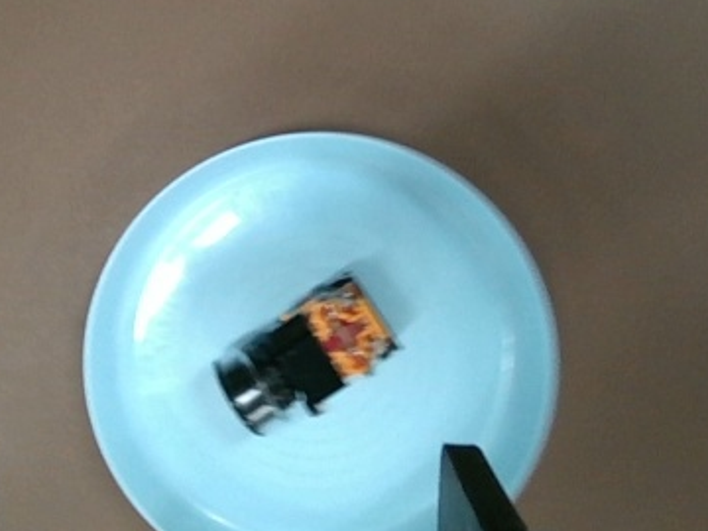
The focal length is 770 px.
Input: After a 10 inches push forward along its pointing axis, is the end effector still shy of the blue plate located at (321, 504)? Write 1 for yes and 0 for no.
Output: 0
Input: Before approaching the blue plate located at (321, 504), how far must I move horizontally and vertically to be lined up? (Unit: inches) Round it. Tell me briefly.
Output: Approximately 1 inch to the right and 3 inches down.
